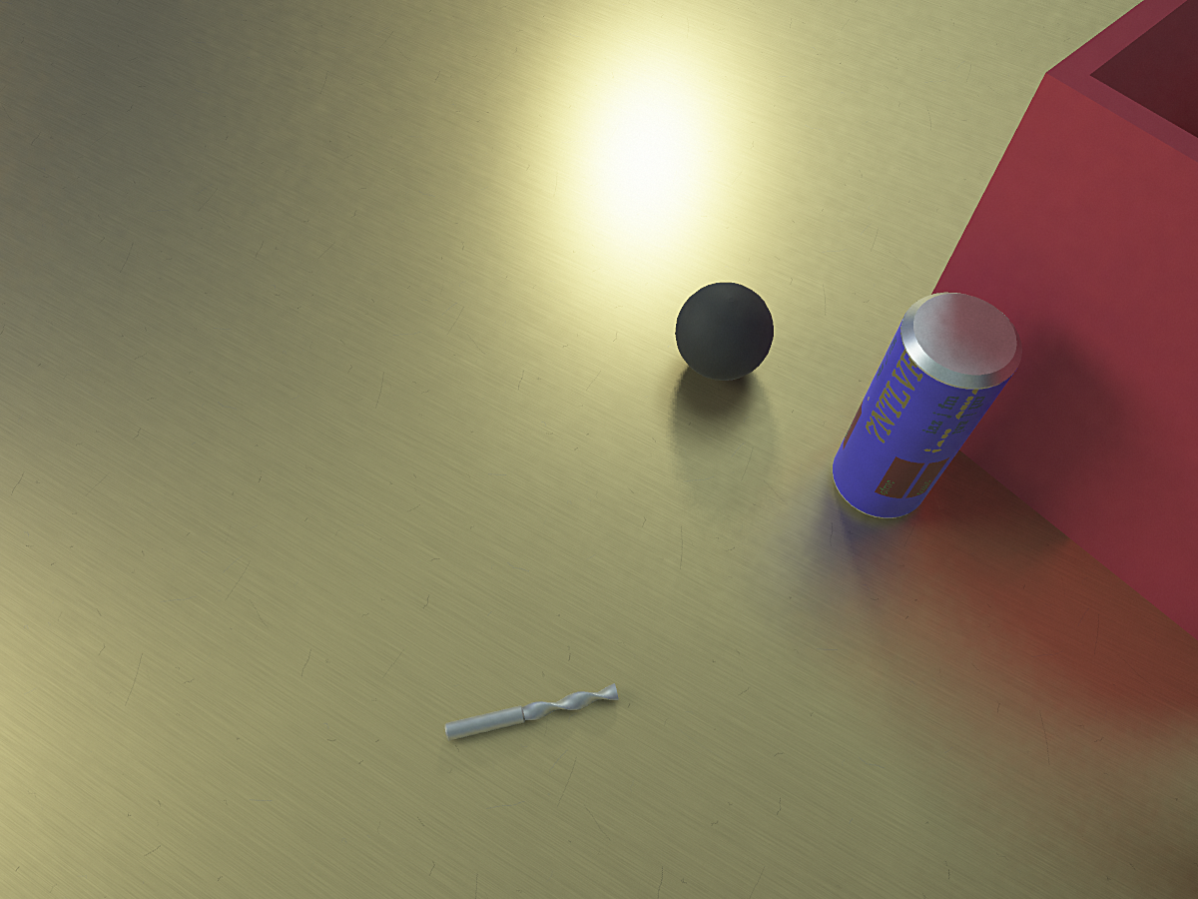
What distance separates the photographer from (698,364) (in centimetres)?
52.2

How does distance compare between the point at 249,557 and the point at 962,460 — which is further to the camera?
the point at 962,460

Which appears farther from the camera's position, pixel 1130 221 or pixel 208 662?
pixel 208 662

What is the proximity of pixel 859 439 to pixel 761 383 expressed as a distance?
95 millimetres

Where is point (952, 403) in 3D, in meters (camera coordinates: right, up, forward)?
(0.156, 0.020, 0.404)

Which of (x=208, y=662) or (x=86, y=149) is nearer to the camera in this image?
(x=208, y=662)

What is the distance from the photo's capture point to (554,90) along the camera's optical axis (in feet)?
2.231

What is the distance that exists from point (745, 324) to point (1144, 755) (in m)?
0.291

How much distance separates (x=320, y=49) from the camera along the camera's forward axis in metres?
0.697

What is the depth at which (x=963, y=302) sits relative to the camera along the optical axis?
0.412 meters

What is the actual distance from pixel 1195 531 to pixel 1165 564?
3.2 centimetres

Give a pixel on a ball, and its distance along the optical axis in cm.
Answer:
(724, 331), 50.6 cm

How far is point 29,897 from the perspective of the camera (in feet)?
1.317

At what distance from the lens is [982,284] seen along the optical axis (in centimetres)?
44.6

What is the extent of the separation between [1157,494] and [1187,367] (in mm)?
79

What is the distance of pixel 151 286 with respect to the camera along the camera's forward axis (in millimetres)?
576

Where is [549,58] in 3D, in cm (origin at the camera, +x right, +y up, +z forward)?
(-3.8, 29.7, 69.8)

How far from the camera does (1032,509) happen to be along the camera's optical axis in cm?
51.1
